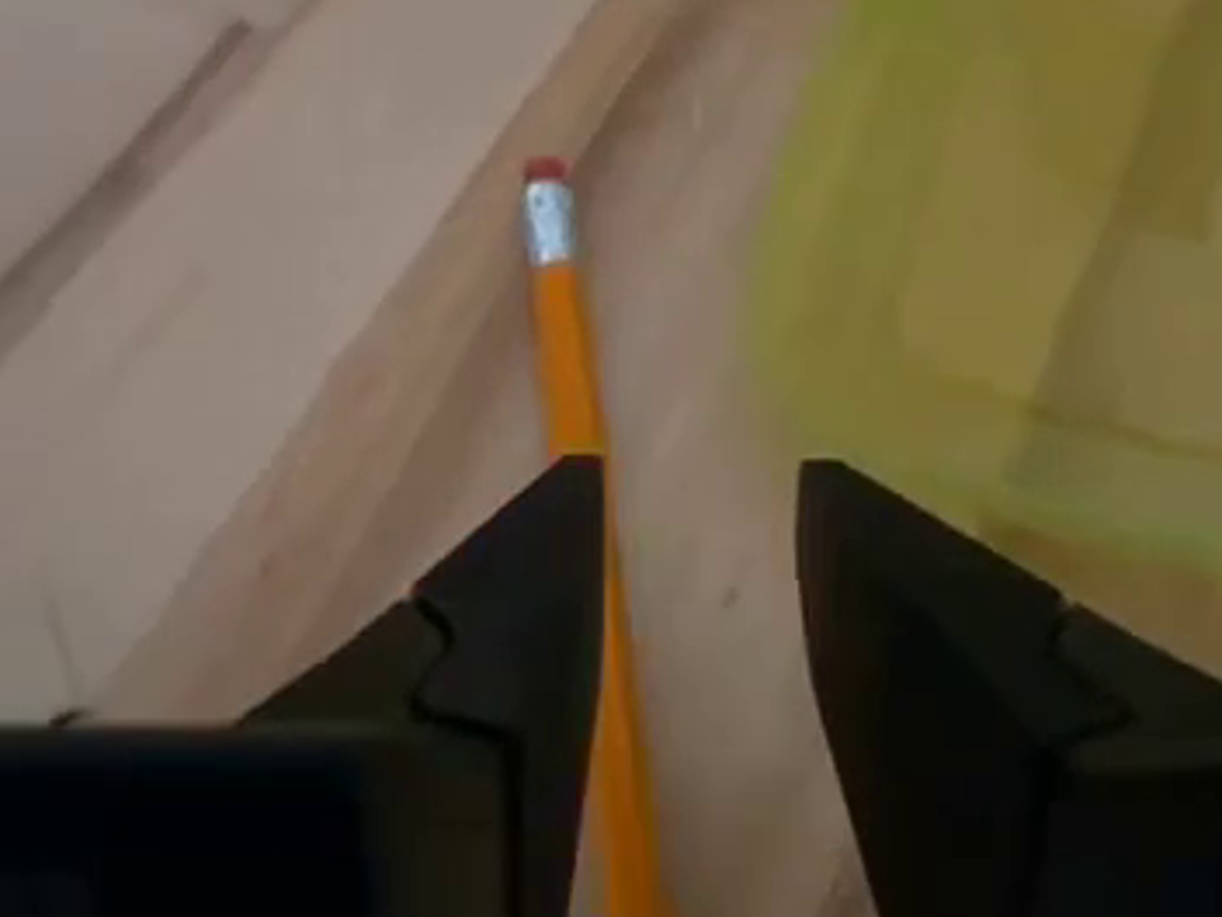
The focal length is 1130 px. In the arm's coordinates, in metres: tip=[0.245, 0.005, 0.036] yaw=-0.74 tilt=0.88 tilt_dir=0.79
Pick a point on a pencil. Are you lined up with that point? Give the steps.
Pencil: pixel (623, 821)
Where the gripper would land if it went straight down: (674, 646)
Error right in the image ~ -0.007 m
Error up in the image ~ -0.021 m
Image right, in the arm's axes = (cos(yaw), sin(yaw)) = (cos(-0.74), sin(-0.74)) = (0.738, -0.674)
Image up, in the arm's axes = (-sin(yaw), cos(yaw)) = (0.674, 0.738)
Move = error right * image right + error up * image up = -0.007 * (0.738, -0.674) + (-0.021) * (0.674, 0.738) = (-0.019, -0.011) m
New position = tip + move = (0.245, 0.005) + (-0.019, -0.011) = (0.226, -0.006) m
Length of the move = sqrt((-0.019)**2 + (-0.011)**2) = 0.022 m
Lined up (within 0.02 m)? 0.022 >= 0.02, so no
